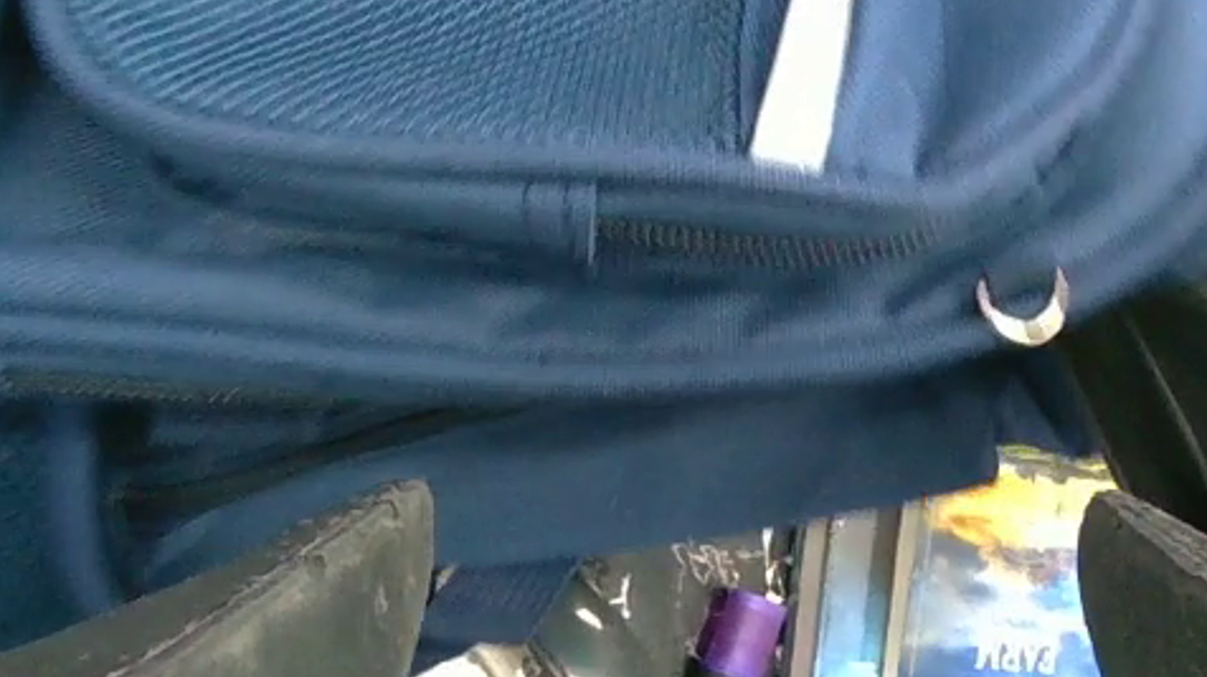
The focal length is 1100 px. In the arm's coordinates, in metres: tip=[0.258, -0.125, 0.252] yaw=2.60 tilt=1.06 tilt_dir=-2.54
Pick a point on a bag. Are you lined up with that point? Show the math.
Bag: pixel (417, 176)
Going straight down, the gripper lands at: (508, 483)
Offset right in the picture ≈ -0.044 m
Offset up in the picture ≈ 0.041 m
Picture right, in the arm's axes = (cos(yaw), sin(yaw)) = (cos(2.60), sin(2.60)) = (-0.857, 0.516)
Picture up, in the arm's axes = (-sin(yaw), cos(yaw)) = (-0.516, -0.857)
Move = offset right · picture right + offset up · picture up = -0.044 · (-0.857, 0.516) + 0.041 · (-0.516, -0.857) = (0.017, -0.058) m
Target = tip + move = (0.258, -0.125) + (0.017, -0.058) = (0.275, -0.183) m
Distance to move = √(0.017² + (-0.058)²) = 0.060 m
Lined up (within 0.02 m)? 0.060 ≥ 0.02, so no
